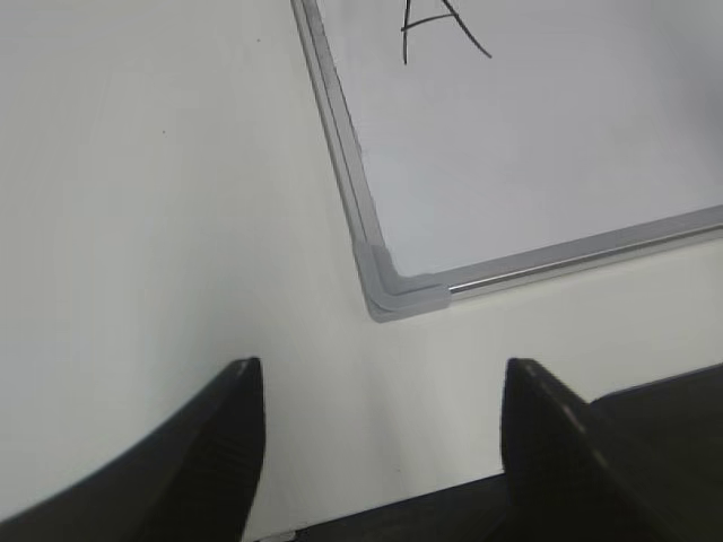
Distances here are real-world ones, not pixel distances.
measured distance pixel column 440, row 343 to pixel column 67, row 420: 22 centimetres.
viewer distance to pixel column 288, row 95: 41 centimetres.
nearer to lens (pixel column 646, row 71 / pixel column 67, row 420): Pixel column 67, row 420.
